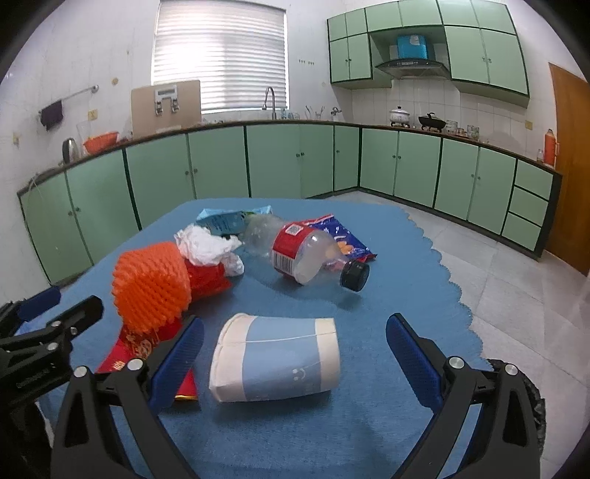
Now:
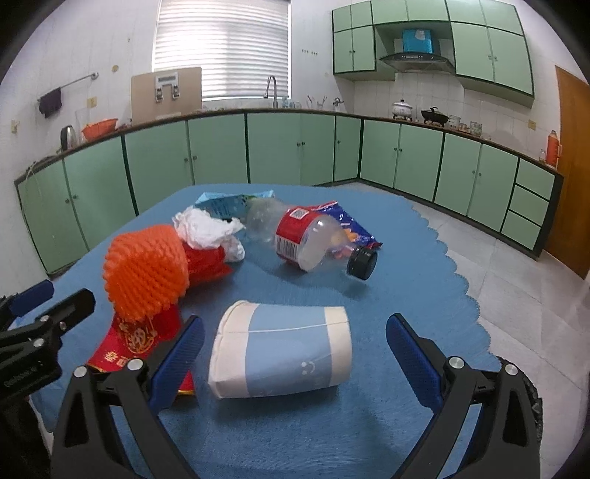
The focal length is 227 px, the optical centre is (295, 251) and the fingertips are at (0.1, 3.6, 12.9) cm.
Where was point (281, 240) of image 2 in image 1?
[277, 255]
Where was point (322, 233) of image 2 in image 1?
[316, 248]
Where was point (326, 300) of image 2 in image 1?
[320, 312]
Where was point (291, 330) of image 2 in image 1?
[284, 340]
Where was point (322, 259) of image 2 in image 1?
[317, 273]
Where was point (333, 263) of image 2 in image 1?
[328, 276]
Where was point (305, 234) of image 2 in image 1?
[300, 250]
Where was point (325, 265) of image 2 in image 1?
[320, 278]
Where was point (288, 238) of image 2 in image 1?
[284, 254]
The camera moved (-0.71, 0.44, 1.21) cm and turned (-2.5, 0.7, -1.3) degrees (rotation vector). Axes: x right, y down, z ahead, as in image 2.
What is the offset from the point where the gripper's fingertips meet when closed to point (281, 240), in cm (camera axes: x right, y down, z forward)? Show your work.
Match in image 1: (277, 255)
Lens distortion: small
With the camera's turn undone = (277, 255) rotated by (2.5, -0.7, 1.3) degrees = (274, 245)
Shift in x = 274 − 281 = -7 px, too small to triangulate
Estimated depth ≈ 21.6 cm
Right of the camera = (x − centre x) × depth / focal length = (281 − 295) × 21.6 / 227 = -1.3 cm
Down from the camera = (y − centre y) × depth / focal length = (240 − 251) × 21.6 / 227 = -1.0 cm
From the fingertips = (right, down, depth) − fingertips = (-1.3, -1.0, 21.6) − (0.1, 3.6, 12.9) = (-1.4, -4.6, 8.7) cm
Would the fingertips close on that exact spot? no
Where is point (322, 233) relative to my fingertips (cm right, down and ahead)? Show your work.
Match in image 1: (316, 248)
Lens distortion: small
With the camera's turn undone = (316, 248) rotated by (2.5, -0.7, 1.3) degrees = (313, 239)
Shift in x = 313 − 322 = -9 px, too small to triangulate
Estimated depth ≈ 20.2 cm
Right of the camera = (x − centre x) × depth / focal length = (322 − 295) × 20.2 / 227 = 2.4 cm
Down from the camera = (y − centre y) × depth / focal length = (233 − 251) × 20.2 / 227 = -1.6 cm
From the fingertips = (right, down, depth) − fingertips = (2.4, -1.6, 20.2) − (0.1, 3.6, 12.9) = (2.3, -5.2, 7.3) cm
Would the fingertips close on that exact spot? no
